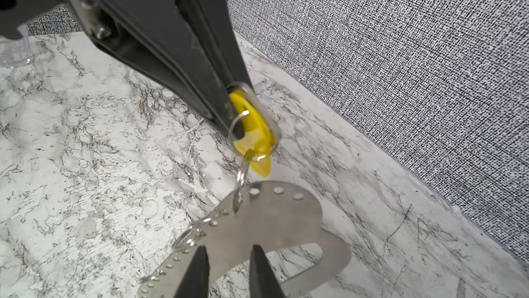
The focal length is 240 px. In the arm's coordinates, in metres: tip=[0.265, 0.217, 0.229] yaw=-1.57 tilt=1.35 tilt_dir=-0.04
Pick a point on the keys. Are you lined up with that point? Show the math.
Keys: pixel (252, 131)
Going straight down, the gripper lands: below the picture
Error right in the picture ~ 0.000 m
Error up in the picture ~ 0.023 m
Picture right, in the arm's axes = (cos(yaw), sin(yaw)) = (cos(-1.57), sin(-1.57)) = (0.001, -1.000)
Picture up, in the arm's axes = (-sin(yaw), cos(yaw)) = (1.000, 0.001)
Move = error right * picture right + error up * picture up = 0.000 * (0.001, -1.000) + 0.023 * (1.000, 0.001) = (0.023, 0.000) m
New position = tip + move = (0.265, 0.217) + (0.023, 0.000) = (0.288, 0.217) m
Length of the move = sqrt(0.023**2 + 0.000**2) = 0.023 m
Lined up (within 0.02 m)? 0.023 >= 0.02, so no
